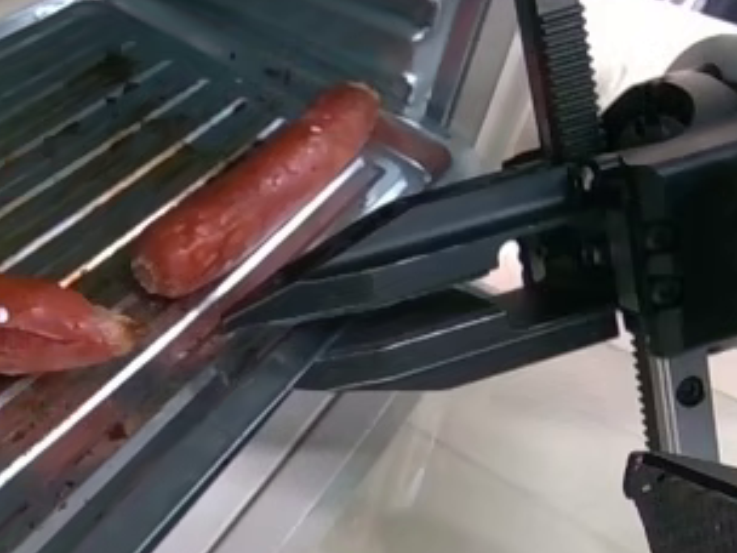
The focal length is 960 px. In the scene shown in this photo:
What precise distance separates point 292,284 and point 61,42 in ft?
0.463

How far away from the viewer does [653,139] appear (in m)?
0.186

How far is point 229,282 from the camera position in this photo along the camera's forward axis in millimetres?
209

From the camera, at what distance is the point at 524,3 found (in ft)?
0.659

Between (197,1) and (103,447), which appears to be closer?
(103,447)

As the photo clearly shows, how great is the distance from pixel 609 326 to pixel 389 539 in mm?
93

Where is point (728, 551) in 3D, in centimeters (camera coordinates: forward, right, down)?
(8.8, 3.2, 2.5)

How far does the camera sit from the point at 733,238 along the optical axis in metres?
0.165

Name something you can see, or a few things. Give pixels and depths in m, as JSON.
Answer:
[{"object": "tray", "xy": [25, 428], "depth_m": 0.173}]

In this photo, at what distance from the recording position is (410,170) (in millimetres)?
268

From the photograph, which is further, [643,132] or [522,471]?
[522,471]

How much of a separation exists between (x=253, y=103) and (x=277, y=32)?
0.087 ft

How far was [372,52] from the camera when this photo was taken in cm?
28.1

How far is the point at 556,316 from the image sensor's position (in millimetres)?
202

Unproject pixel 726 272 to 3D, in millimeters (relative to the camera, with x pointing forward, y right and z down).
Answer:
(166, 57, 0)

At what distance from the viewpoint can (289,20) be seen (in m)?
0.287

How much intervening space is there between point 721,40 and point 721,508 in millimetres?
127
